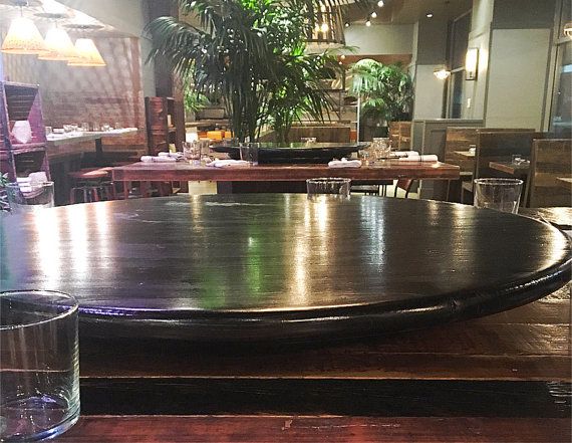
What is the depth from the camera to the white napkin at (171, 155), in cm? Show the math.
Edge pixels: (157, 155), (182, 156)
Actual span parallel to the image plane ≈ 17.0 cm
Span in the image = √((182 − 157)² + (156 − 155)²) = 25 px
Focal length ≈ 510 px
Depth = focal length × actual span / span in the image = 510 × 17.0 / 25 = 346.8 cm
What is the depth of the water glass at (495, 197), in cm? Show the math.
Edge pixels: (473, 195), (520, 195)
Actual span parallel to the image plane ≈ 13.4 cm
Span in the image = 520 − 473 = 47 px
Depth = focal length × actual span / span in the image = 510 × 13.4 / 47 = 145.4 cm
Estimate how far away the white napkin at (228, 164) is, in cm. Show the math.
Edge pixels: (207, 163), (250, 163)
Actual span parallel to the image plane ≈ 25.0 cm
Span in the image = 250 − 207 = 43 px
Depth = focal length × actual span / span in the image = 510 × 25.0 / 43 = 296.5 cm
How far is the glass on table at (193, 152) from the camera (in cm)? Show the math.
Edge pixels: (193, 140), (193, 165)
Actual span parallel to the image plane ≈ 16.3 cm
Span in the image = 165 − 140 = 25 px
Depth = focal length × actual span / span in the image = 510 × 16.3 / 25 = 332.5 cm
